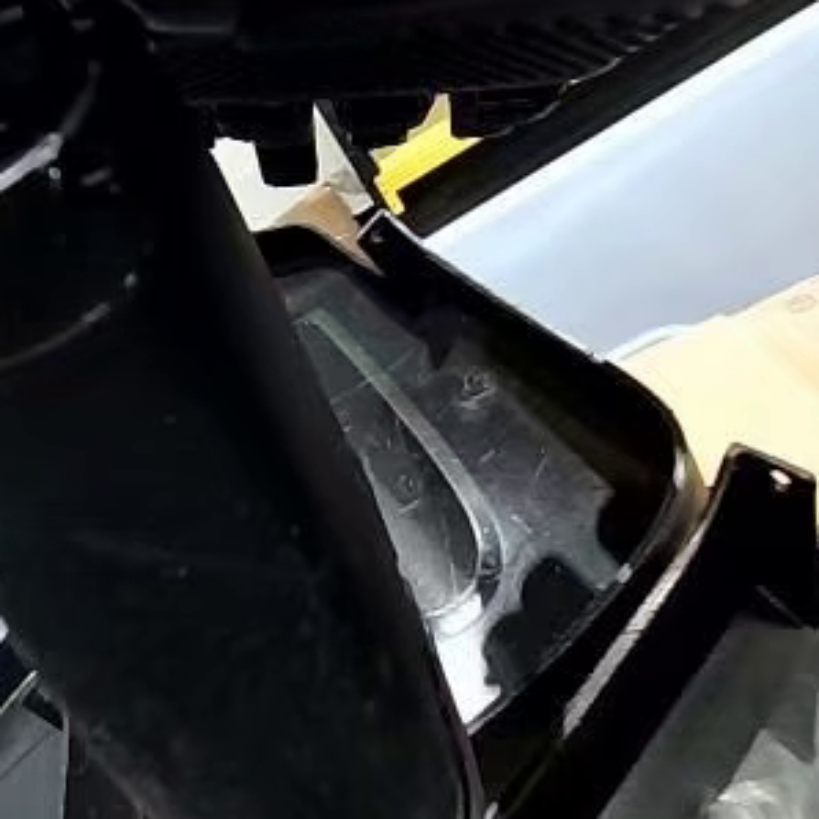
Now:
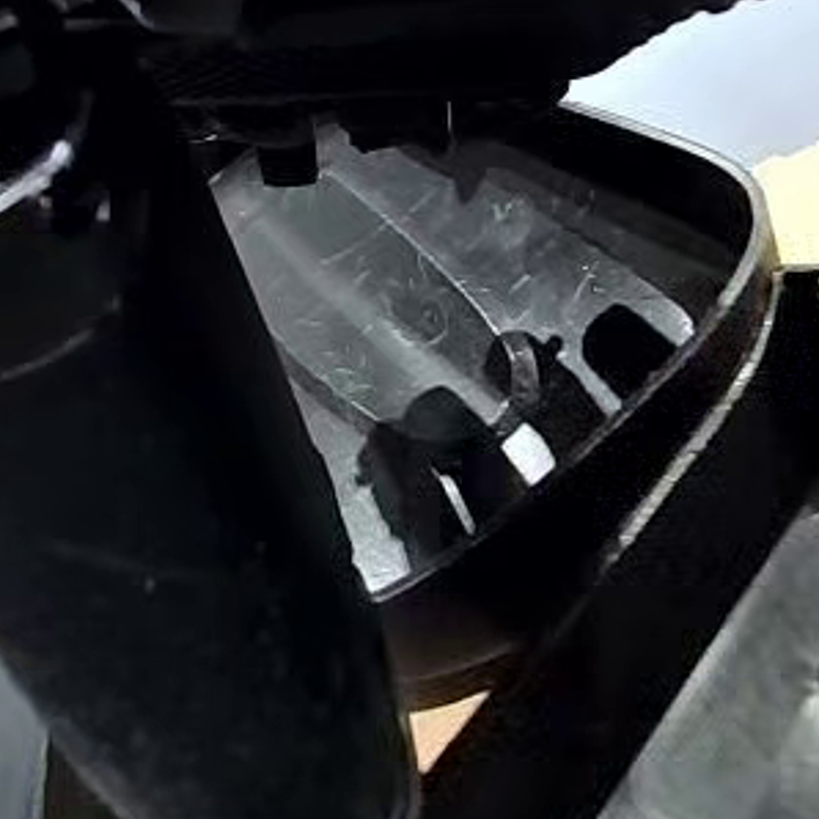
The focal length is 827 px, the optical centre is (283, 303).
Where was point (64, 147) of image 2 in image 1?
moved
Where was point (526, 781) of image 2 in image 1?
out of view
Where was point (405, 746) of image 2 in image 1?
on the gripper
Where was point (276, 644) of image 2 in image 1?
on the gripper
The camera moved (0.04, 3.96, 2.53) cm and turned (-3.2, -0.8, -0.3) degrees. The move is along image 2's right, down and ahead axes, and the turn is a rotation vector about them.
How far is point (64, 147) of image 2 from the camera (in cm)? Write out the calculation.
Same point in image 1: it moved, so can't triangulate
Depth by eye ≈ 6.2 cm
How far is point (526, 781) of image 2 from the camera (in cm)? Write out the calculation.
Same point in image 1: out of view, so can't triangulate
Depth by eye ≈ 12.5 cm
